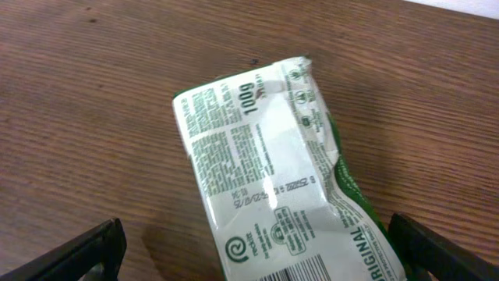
lateral correction for the green-and-white packet at (297, 227) - Right.
the green-and-white packet at (297, 227) distance to camera - 7.8 centimeters.
